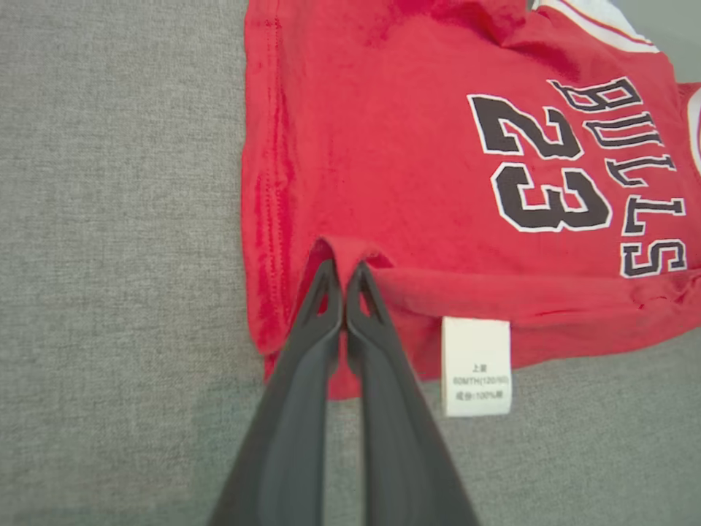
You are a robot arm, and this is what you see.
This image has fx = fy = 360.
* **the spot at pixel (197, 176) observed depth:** 15.2 centimetres
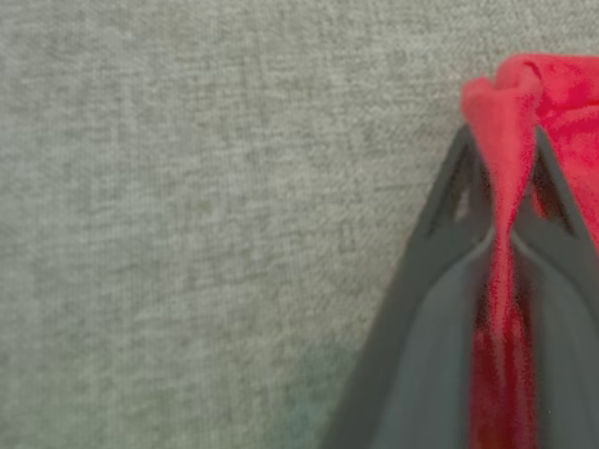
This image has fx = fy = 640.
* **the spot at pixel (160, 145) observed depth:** 9.9 centimetres
